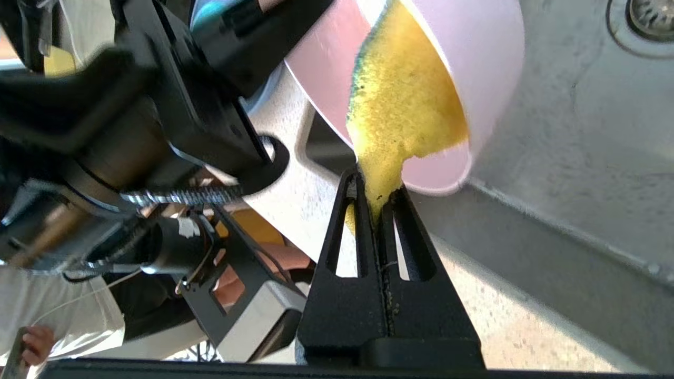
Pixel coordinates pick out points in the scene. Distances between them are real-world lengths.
the spot at pixel x=46, y=190 → the spot at pixel x=515, y=321 length - 0.306 metres
the spot at pixel x=48, y=209 → the spot at pixel x=582, y=193 length - 0.480 metres
the spot at pixel x=669, y=248 → the spot at pixel x=563, y=40 length - 0.257 metres
the spot at pixel x=48, y=209 depth value - 0.159 metres
more remote of the spot at pixel x=563, y=40 and the spot at pixel x=669, y=248 - the spot at pixel x=563, y=40
the spot at pixel x=582, y=193/the spot at pixel x=46, y=190 farther from lens - the spot at pixel x=582, y=193
measured depth of the spot at pixel x=515, y=321 - 0.257 metres
